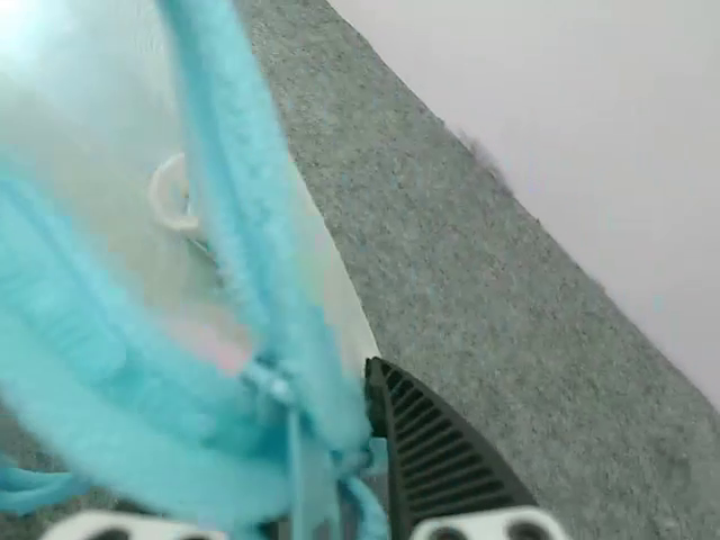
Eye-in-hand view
Quick one: depth of point (x=468, y=352)? Roughly is fine.
Answer: 338 millimetres.
What distance is point (x=648, y=248) from the camera at? Roughly is fine.
Answer: 398 millimetres.
For the log: distance between point (x=468, y=352) and point (x=361, y=155)? Roughly is fine.
Answer: 173 millimetres.
What's the length of the vector from point (x=303, y=138) to point (x=263, y=450)? Roughly is fine.
Answer: 314 millimetres.
How far does the camera sit from point (x=612, y=18)? Roughly is fine.
Answer: 342 millimetres.
distance camera point (x=532, y=18)
Roughly is fine.
Answer: 373 millimetres.
Depth reading at point (x=303, y=138)? Roughly is fine.
Answer: 384 millimetres.
In this picture, how far from the camera is point (x=361, y=155)? Roughly is fine.
Answer: 398 millimetres.
